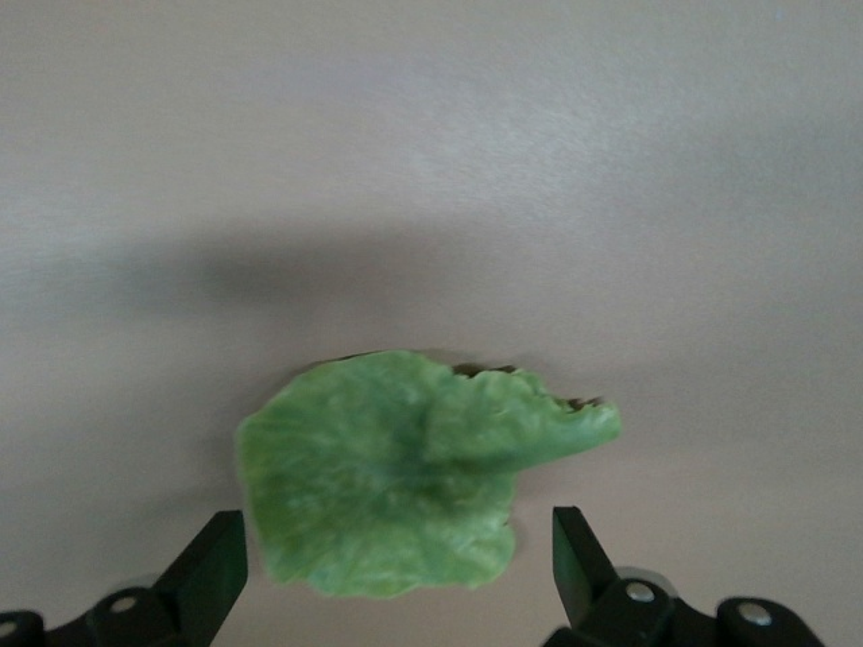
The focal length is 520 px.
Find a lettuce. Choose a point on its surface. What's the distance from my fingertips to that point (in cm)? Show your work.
Where the fingertips would meet: pixel (400, 515), depth ≈ 16.4 cm
Lettuce: pixel (379, 465), depth ≈ 20.8 cm
Ahead = object depth − fingertip depth = 20.8 − 16.4 = 4.4 cm
Right of the fingertips ≈ -1.1 cm
Down from the fingertips ≈ -0.4 cm
Distance = √(ahead² + right² + down²) = √(4.4² + (-1.1)² + (-0.4)²) = 4.6 cm
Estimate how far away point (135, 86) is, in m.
0.178
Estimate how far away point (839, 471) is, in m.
0.219
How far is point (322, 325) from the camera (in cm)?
19.9
